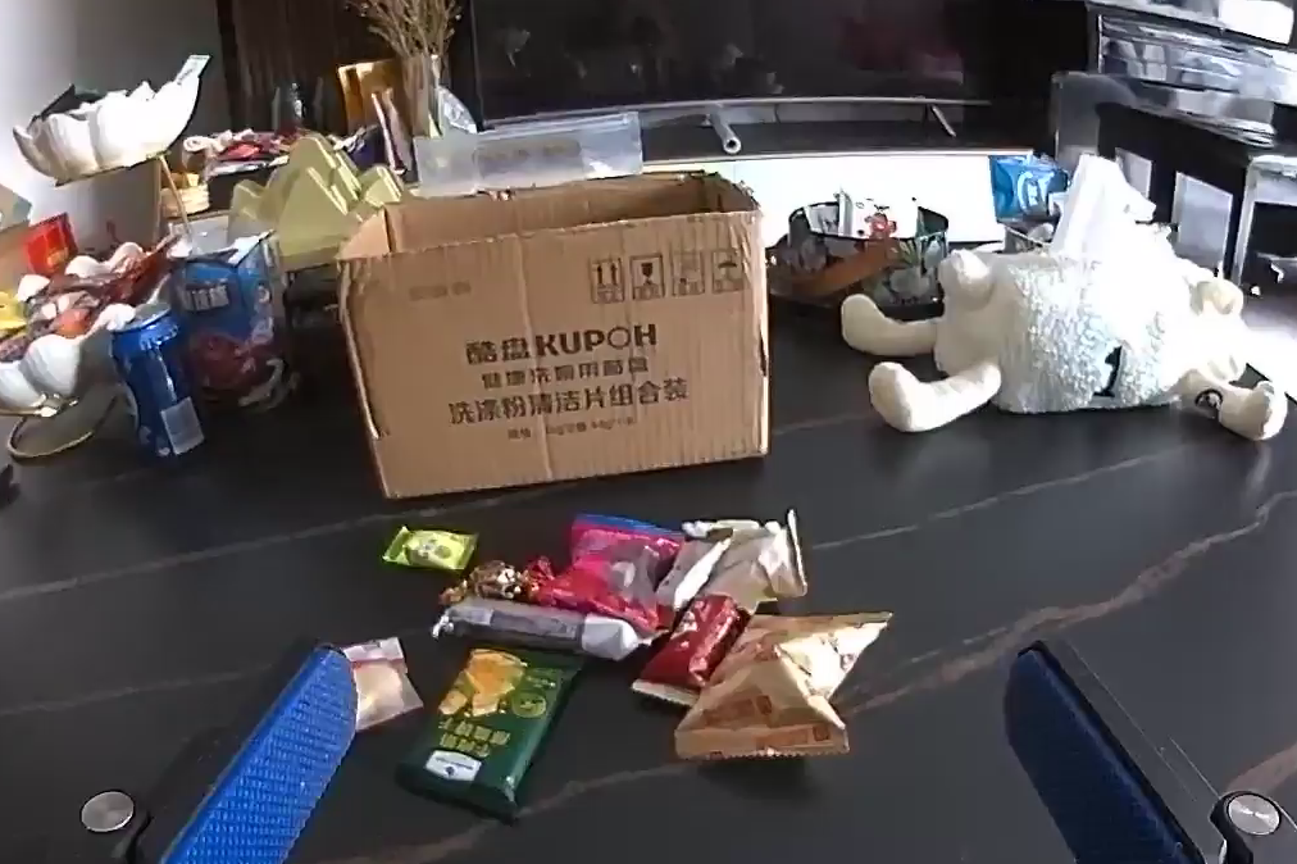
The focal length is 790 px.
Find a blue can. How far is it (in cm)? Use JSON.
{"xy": [145, 342], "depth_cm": 45.2}
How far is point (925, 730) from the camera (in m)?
0.287
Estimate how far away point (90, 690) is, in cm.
30.0
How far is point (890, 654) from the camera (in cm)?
32.7
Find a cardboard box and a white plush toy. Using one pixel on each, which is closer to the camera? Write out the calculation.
Cardboard box: pixel (573, 331), depth ≈ 41.2 cm
White plush toy: pixel (1120, 326), depth ≈ 46.7 cm
Compare the depths: 41.2 < 46.7
Answer: cardboard box
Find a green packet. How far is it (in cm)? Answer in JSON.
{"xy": [487, 731], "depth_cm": 28.6}
